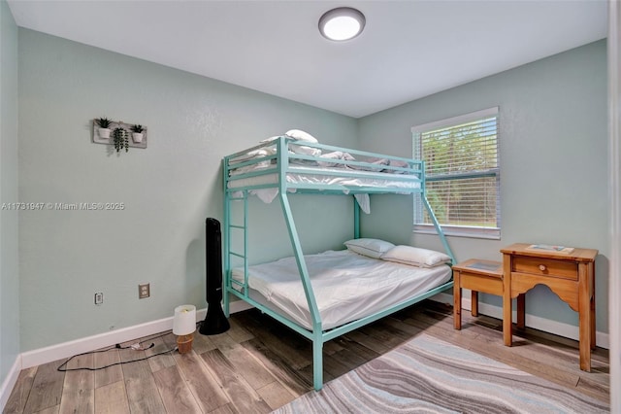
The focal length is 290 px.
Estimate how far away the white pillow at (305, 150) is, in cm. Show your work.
Edges: (288, 148), (321, 152)
True size ≈ 24.9 cm
Apparent size = √((321 - 288)² + (152 - 148)²) = 33 px
Depth = focal length × true size / apparent size = 290 × 24.9 / 33 = 218.8 cm
